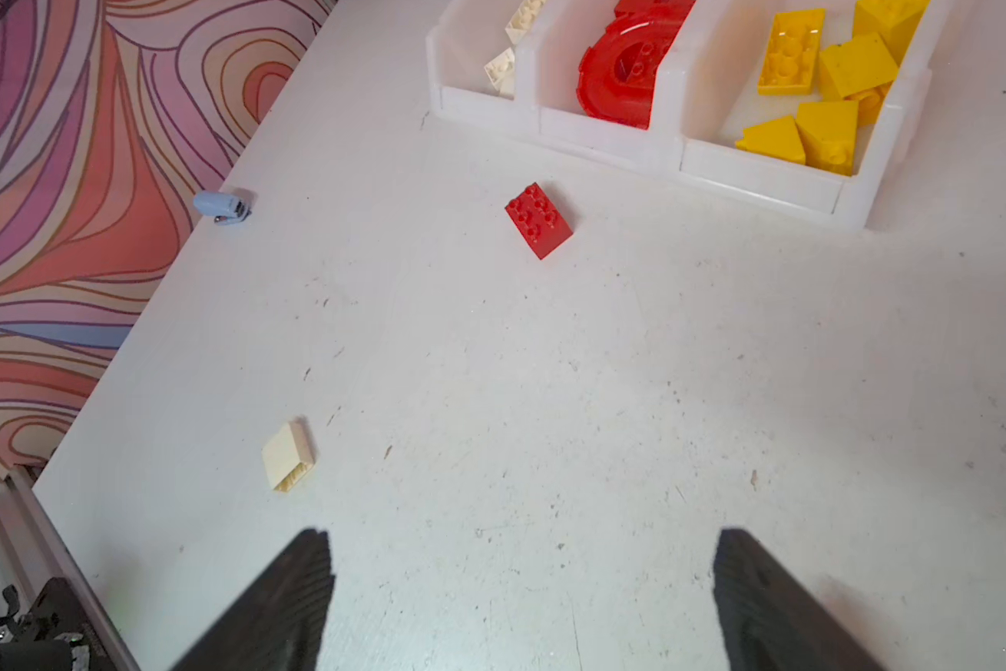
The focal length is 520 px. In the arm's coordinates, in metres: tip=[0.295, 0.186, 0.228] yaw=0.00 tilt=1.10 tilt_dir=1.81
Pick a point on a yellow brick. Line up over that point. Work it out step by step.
Yellow brick: pixel (786, 78)
Going straight down, the gripper lands at: (696, 606)
Error right in the image ~ 0.113 m
Error up in the image ~ 0.279 m
Image right, in the arm's axes = (cos(yaw), sin(yaw)) = (cos(0.00), sin(0.00)) = (1.000, 0.000)
Image up, in the arm's axes = (-sin(yaw), cos(yaw)) = (0.000, 1.000)
Move = error right * image right + error up * image up = 0.113 * (1.000, 0.000) + 0.279 * (0.000, 1.000) = (0.113, 0.279) m
Goal = tip + move = (0.295, 0.186) + (0.113, 0.279) = (0.408, 0.465) m
Length of the move = sqrt(0.113**2 + 0.279**2) = 0.301 m
Already lined up (within 0.02 m)? 0.301 >= 0.02, so no
